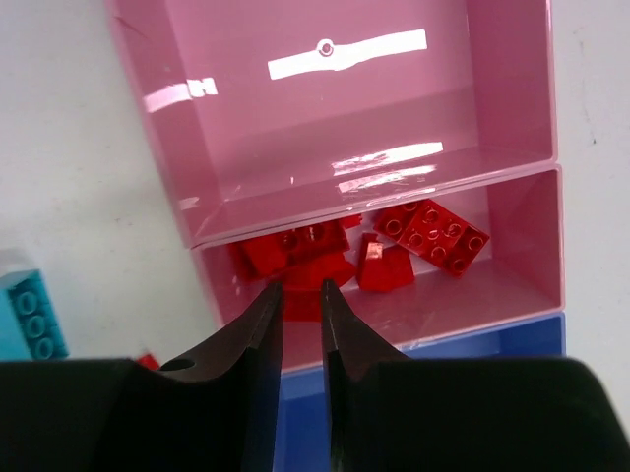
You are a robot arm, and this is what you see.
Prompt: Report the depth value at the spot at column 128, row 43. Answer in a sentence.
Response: I'd say 14.4 cm.

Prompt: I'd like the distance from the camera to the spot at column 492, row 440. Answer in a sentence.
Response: That's 2.9 cm.

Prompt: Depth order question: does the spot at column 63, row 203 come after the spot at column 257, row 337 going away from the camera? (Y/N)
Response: Y

